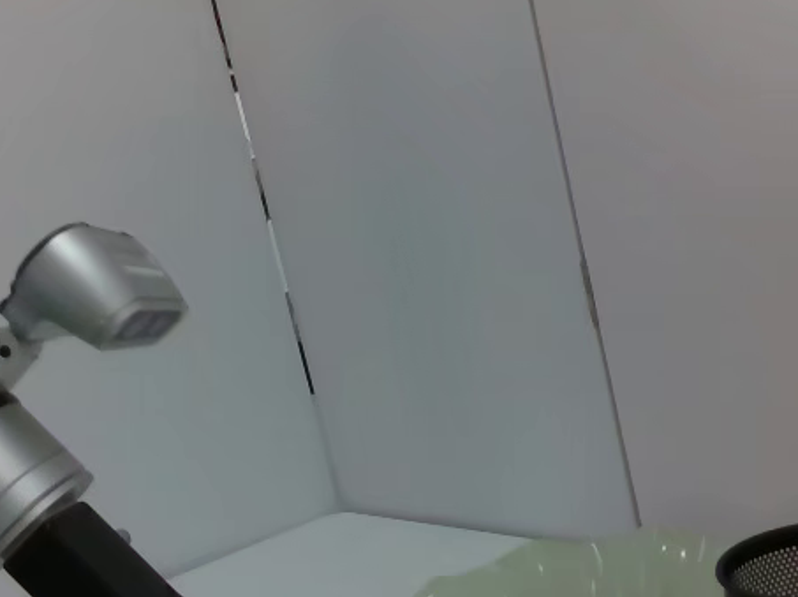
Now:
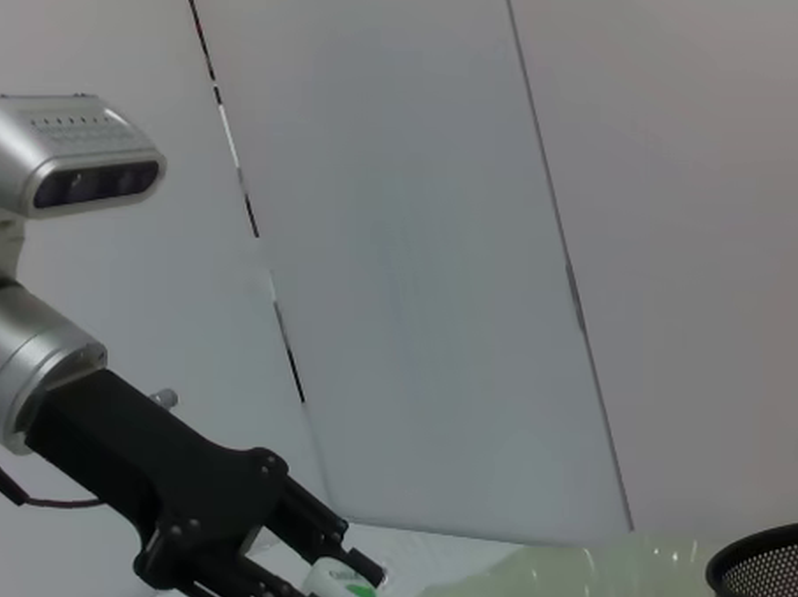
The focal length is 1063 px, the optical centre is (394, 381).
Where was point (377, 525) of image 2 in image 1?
[387, 516]
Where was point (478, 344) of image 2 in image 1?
[489, 336]
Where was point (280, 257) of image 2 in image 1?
[292, 246]
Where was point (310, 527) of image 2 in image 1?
moved
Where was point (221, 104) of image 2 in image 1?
[236, 91]
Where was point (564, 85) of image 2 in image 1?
[582, 77]
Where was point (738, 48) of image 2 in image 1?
[759, 42]
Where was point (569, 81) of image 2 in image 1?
[587, 73]
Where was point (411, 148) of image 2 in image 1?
[426, 138]
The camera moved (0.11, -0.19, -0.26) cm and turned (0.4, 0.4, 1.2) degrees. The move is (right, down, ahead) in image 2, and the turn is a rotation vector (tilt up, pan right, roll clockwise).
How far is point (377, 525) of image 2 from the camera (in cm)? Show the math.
Same point in image 1: (387, 516)
Lens distortion: small
Without the rotation = (387, 516) rotated by (-0.4, -0.4, -1.2) degrees = (382, 524)
Parallax in x = 382 − 377 = 5 px, too small to triangulate
Depth by eye ≈ 101.0 cm
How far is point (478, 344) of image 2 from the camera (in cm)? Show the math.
Same point in image 1: (489, 336)
Lens distortion: small
Without the rotation = (489, 336) rotated by (-0.4, -0.4, -1.2) degrees = (481, 342)
Parallax in x = 481 − 478 = 3 px, too small to triangulate
Depth by eye ≈ 81.6 cm
